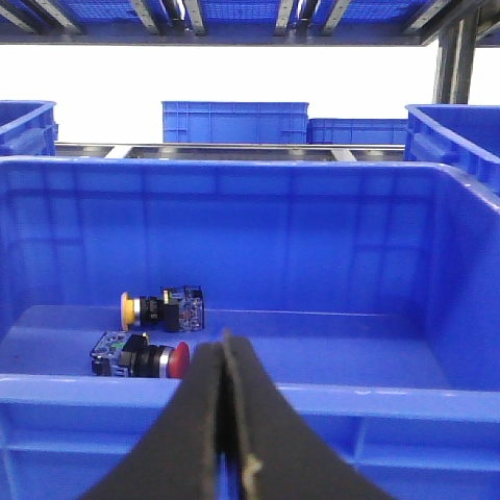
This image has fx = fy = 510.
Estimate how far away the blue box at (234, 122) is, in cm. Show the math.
Real size: about 42.2 cm
Edge pixels: (163, 122), (306, 123)
Size in the image = sqrt((306 - 163)^2 + (123 - 122)^2) = 143 px
Depth = focal length * real size / size in the image = 510 * 42.2 / 143 = 150.5 cm
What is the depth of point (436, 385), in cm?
42.9
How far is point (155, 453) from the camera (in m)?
0.072
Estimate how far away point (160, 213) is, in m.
0.494
